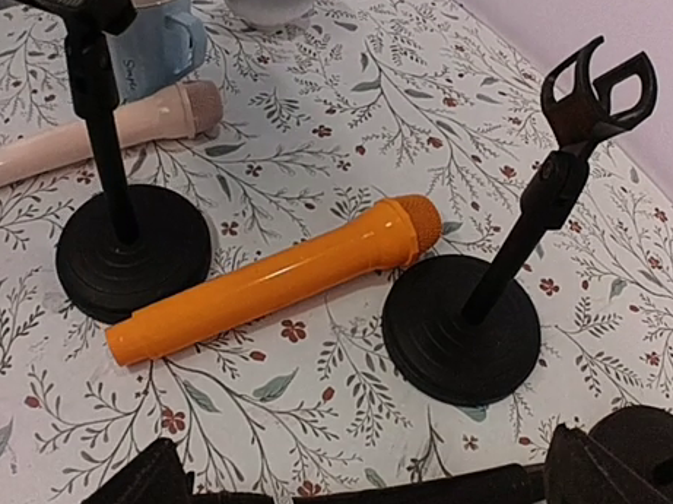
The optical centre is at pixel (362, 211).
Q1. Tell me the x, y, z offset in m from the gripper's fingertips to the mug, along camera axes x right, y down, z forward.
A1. -0.164, -0.187, 0.280

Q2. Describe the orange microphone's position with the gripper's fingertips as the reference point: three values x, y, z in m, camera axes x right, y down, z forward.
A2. 0.024, -0.040, 0.231

